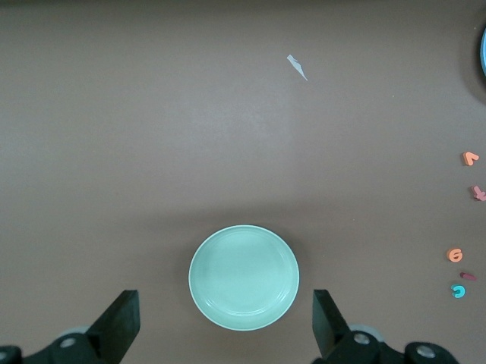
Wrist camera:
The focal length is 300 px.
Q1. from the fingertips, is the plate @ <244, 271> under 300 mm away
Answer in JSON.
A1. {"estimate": false}

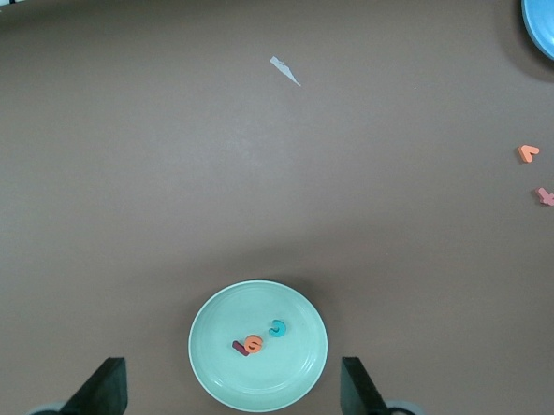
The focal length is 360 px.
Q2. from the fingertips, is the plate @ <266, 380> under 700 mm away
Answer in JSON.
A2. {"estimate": true}

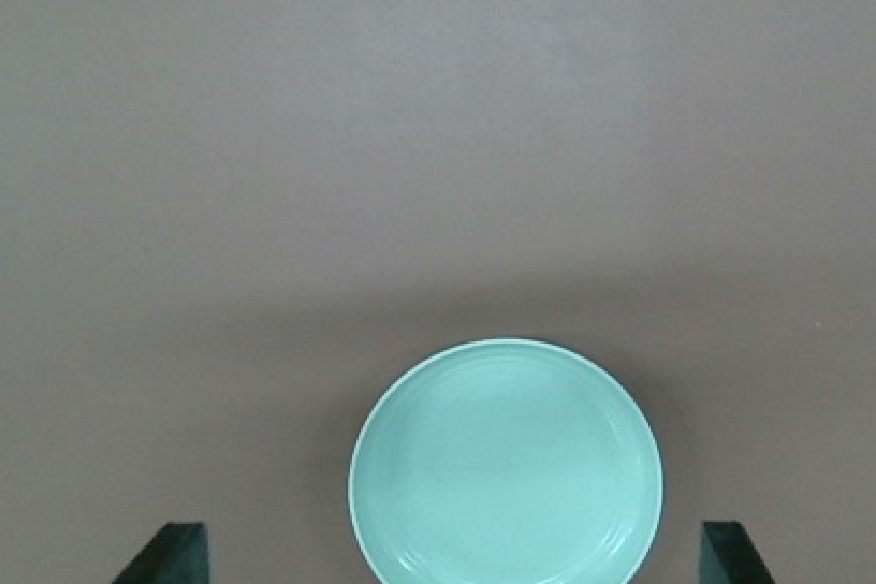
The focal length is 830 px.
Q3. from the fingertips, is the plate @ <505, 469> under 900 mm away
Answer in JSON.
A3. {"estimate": true}

